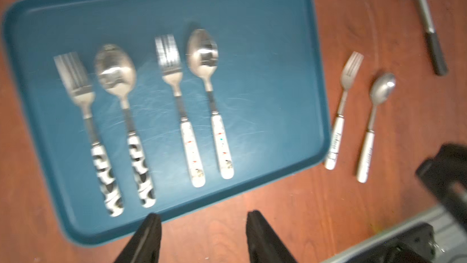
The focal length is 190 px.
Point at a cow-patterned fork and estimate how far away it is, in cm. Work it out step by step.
Pixel: (72, 73)
Edges: (66, 53), (122, 212)
Apparent size = √((122 - 66)² + (212 - 53)²) = 169 px
True size ≈ 18.2 cm
Distance = focal length · true size / apparent size = 190 · 18.2 / 169 = 20.5 cm
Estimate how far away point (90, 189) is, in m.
0.229
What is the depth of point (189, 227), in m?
0.264
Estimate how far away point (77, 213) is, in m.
0.227
